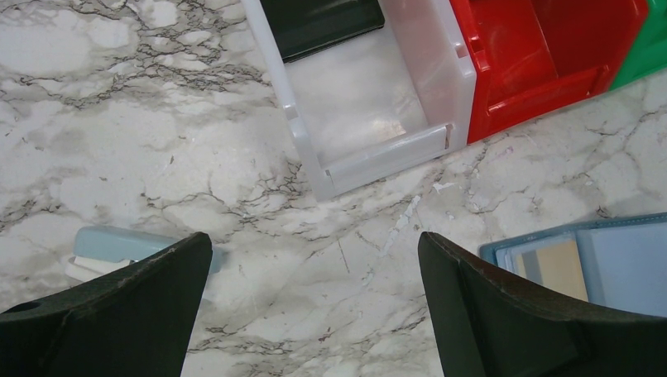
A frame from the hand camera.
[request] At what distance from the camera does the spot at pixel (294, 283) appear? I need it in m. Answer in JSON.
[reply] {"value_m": 0.289}
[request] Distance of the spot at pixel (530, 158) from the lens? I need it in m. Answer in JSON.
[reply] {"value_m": 0.303}
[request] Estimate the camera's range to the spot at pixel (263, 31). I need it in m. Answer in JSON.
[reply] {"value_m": 0.217}
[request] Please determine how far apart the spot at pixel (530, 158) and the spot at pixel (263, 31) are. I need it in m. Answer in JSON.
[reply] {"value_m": 0.237}
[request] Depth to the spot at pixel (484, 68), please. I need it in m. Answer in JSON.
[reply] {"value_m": 0.221}
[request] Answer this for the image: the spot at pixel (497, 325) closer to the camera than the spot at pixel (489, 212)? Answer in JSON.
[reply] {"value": true}
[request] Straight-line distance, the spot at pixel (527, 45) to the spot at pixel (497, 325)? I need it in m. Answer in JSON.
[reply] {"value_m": 0.299}
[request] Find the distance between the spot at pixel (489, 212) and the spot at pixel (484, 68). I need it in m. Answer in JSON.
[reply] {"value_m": 0.129}
